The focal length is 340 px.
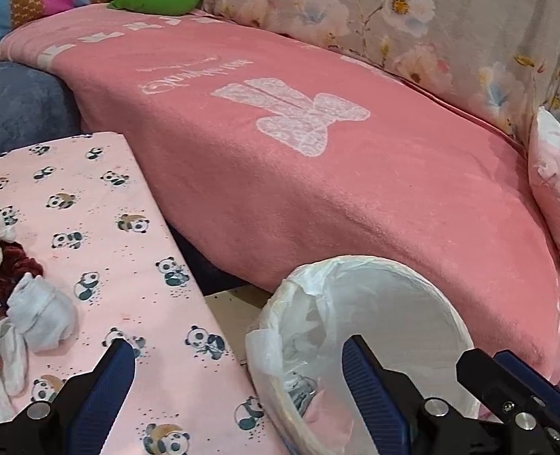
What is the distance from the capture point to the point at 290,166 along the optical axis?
0.43 m

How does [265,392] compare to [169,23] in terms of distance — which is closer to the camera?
[265,392]

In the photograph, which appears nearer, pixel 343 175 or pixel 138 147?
pixel 343 175

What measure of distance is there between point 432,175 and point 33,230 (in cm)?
56.4

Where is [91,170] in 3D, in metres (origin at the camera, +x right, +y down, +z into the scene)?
(-0.240, -0.078, 0.381)

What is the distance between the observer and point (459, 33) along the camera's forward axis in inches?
27.39

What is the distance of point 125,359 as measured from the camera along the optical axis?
3.91 inches

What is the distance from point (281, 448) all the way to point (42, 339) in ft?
0.67

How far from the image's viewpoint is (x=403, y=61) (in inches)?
33.36

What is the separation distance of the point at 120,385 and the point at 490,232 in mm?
519

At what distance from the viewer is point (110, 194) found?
0.36 m

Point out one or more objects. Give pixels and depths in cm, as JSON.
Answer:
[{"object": "bin", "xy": [369, 288], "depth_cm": 39.4}]

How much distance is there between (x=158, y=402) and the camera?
0.22m

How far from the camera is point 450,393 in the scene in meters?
0.31

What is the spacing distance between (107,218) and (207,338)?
17.6 cm

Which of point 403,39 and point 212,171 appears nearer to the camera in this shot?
point 212,171

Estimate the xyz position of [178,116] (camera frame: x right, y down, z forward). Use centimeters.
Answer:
(-14.6, -16.6, 46.4)

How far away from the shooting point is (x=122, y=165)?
40.3cm
